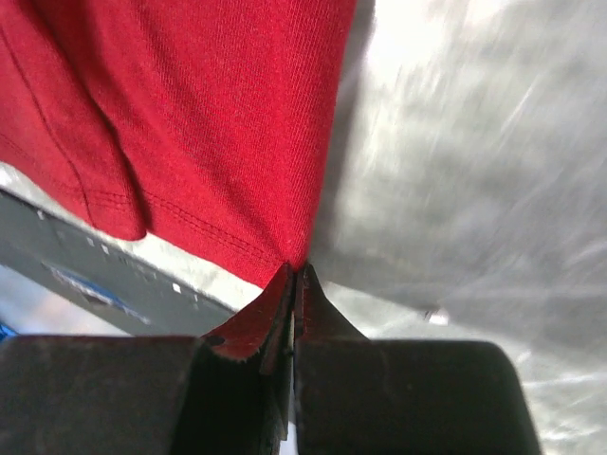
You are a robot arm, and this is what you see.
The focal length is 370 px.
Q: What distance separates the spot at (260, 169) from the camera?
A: Looks like 0.124 m.
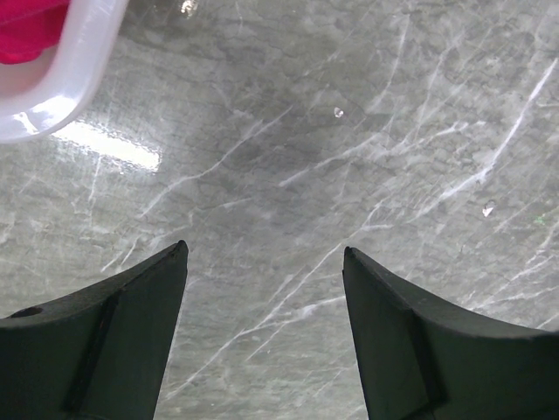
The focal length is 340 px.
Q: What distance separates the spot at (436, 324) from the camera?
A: Looks like 0.068 m.
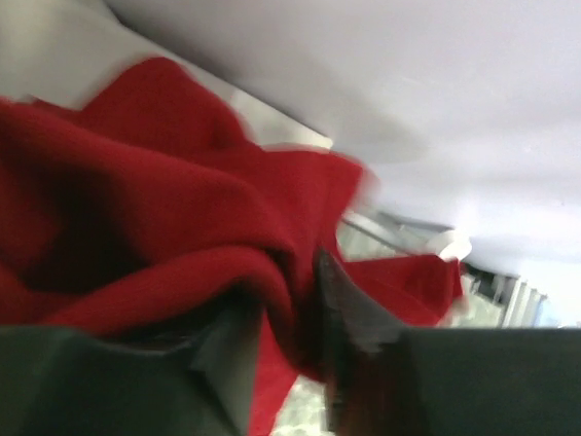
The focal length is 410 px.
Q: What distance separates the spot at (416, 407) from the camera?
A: Looks like 0.032 m.
